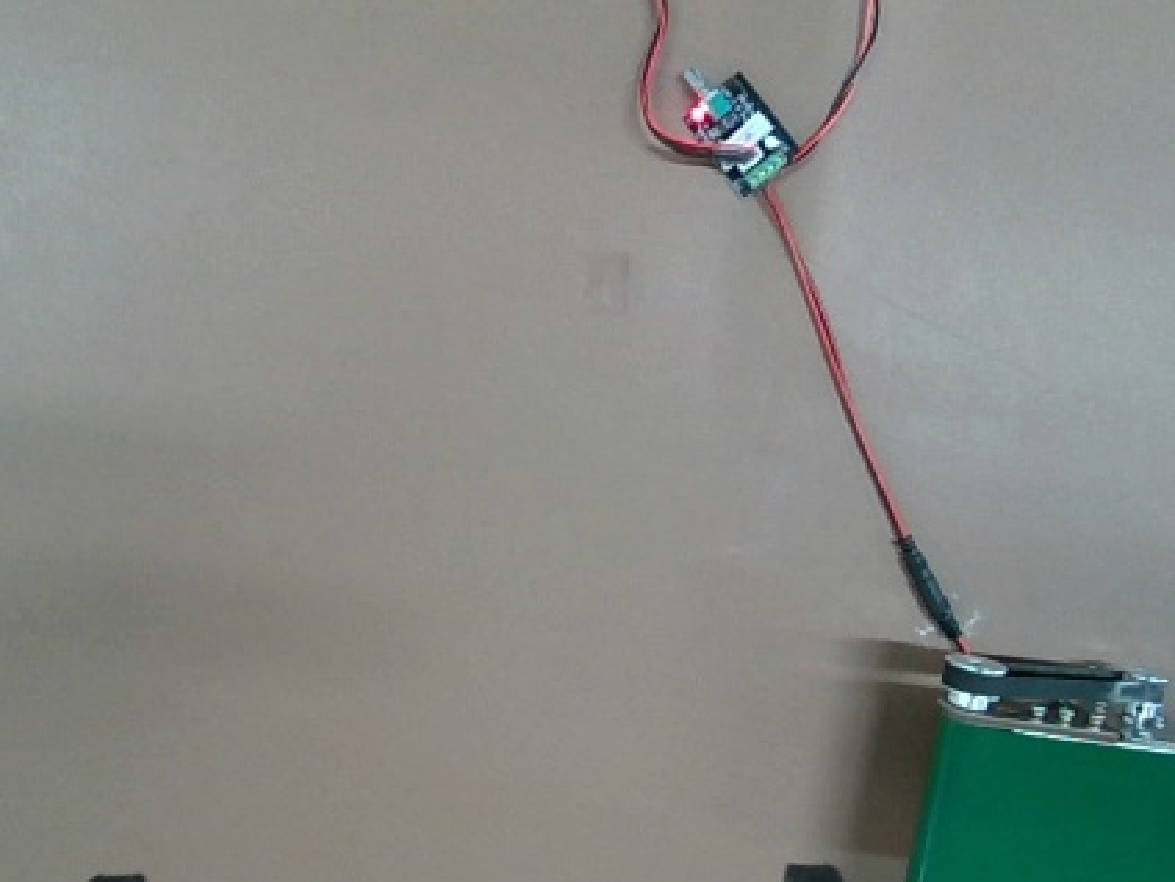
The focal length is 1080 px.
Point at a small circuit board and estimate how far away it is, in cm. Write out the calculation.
Position in the image: (727, 115)
Edges: (692, 71), (774, 176)
Size in pixels = sqrt((774 - 692)^2 + (176 - 71)^2) = 133 px
True size: about 6.4 cm
Distance from the camera = focal length * true size / size in pixels = 1080 * 6.4 / 133 = 52.0 cm
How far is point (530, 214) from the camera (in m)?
0.527
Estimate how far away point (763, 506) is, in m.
0.551
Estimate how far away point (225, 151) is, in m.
0.519
